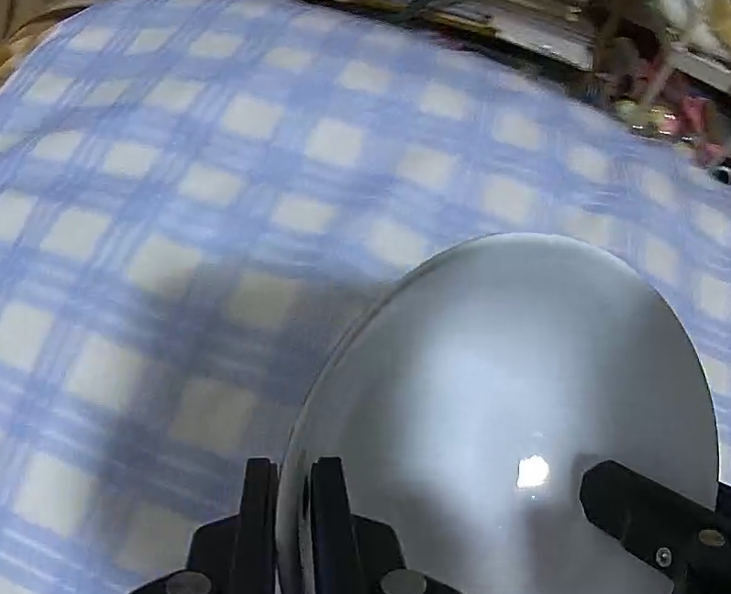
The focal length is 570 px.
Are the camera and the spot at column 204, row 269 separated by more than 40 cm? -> No.
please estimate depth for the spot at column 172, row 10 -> Depth: 35.5 cm.
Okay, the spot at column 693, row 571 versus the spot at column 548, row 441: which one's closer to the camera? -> The spot at column 693, row 571, it seems.
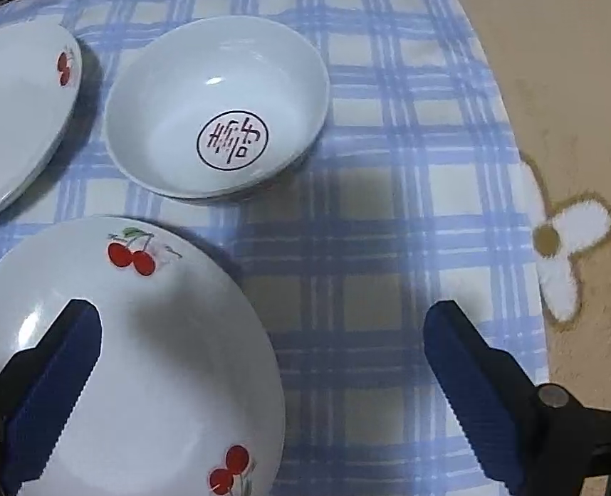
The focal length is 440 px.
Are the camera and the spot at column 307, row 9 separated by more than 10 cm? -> Yes.
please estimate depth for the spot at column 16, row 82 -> Depth: 26.7 cm.
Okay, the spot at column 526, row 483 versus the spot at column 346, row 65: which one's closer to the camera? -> The spot at column 526, row 483, it seems.
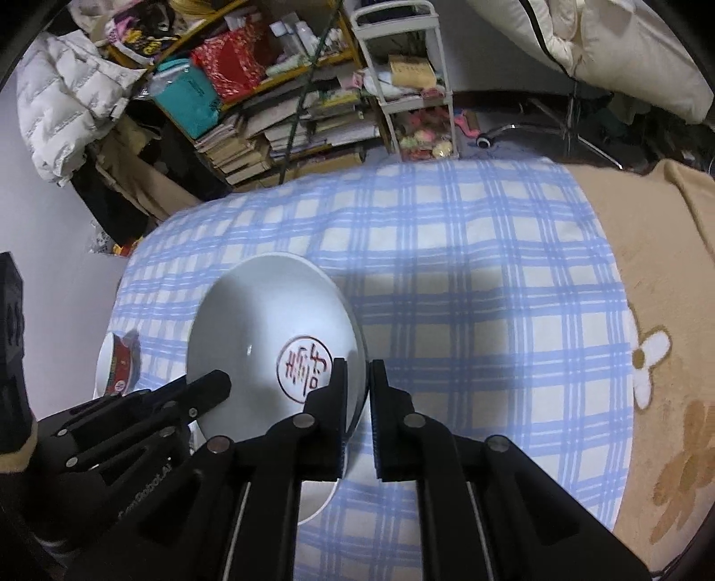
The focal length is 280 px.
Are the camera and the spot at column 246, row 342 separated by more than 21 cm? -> No.
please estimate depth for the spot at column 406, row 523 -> Depth: 16.6 cm.
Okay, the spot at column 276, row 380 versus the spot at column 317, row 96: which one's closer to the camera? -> The spot at column 276, row 380, it seems.
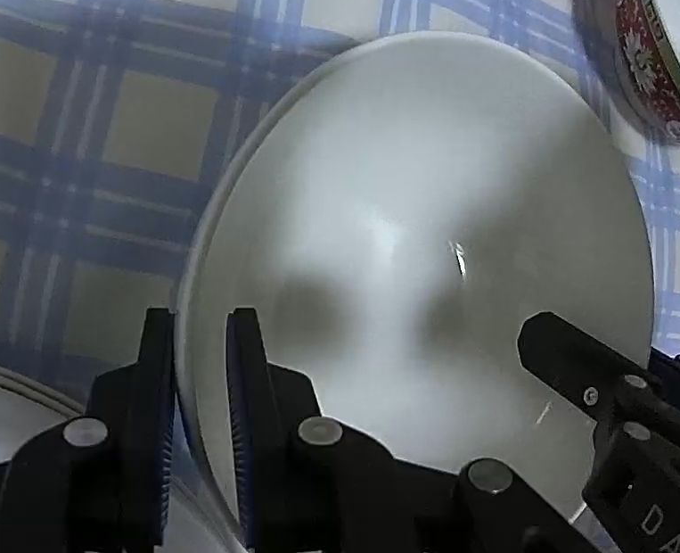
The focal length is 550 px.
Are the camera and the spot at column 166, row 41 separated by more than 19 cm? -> No.
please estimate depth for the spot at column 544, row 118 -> Depth: 14.3 cm.
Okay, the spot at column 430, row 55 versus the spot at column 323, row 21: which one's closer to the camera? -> The spot at column 430, row 55, it seems.
